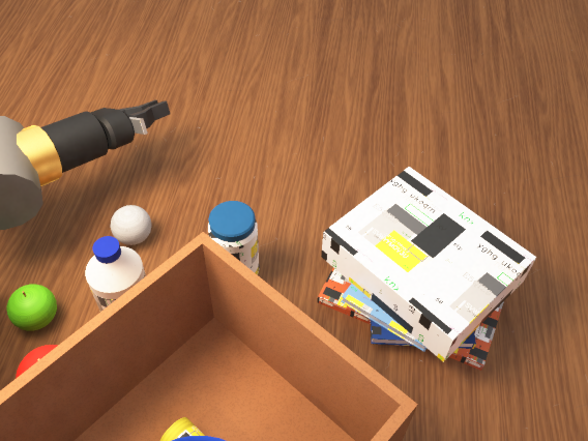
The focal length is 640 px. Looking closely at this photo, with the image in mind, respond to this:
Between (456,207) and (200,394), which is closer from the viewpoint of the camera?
(200,394)

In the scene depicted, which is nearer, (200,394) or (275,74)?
(200,394)

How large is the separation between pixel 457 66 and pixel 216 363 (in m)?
0.72

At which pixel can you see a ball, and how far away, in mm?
[130,225], 886 mm

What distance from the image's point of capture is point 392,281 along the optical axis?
30.69 inches

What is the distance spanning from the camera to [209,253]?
2.377ft

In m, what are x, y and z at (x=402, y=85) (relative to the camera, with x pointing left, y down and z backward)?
(-0.195, -0.244, -1.155)

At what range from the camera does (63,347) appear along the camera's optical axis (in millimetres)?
641

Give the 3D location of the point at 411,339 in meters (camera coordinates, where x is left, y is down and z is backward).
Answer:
(-0.147, 0.148, -0.802)

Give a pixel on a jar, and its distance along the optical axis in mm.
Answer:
(236, 232), 794 mm

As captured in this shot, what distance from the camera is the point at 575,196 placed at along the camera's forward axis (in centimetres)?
100.0

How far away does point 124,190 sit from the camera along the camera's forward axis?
990mm

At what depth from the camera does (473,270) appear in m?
0.79

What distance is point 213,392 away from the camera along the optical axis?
0.79m

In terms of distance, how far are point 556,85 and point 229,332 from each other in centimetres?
75.8

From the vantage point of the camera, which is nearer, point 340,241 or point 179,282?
point 179,282

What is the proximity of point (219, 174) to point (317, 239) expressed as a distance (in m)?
0.20

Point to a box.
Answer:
[425,260]

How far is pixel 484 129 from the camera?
3.571 ft

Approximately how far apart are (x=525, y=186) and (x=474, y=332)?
29.6cm
